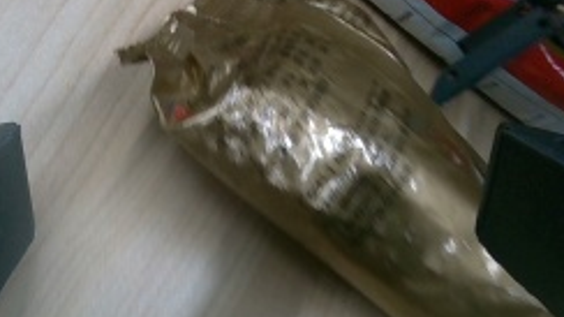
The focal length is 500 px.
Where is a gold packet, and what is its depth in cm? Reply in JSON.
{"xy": [292, 102], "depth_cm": 11.5}
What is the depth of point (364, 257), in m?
0.115
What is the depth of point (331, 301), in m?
0.127
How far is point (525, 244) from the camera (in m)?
0.081
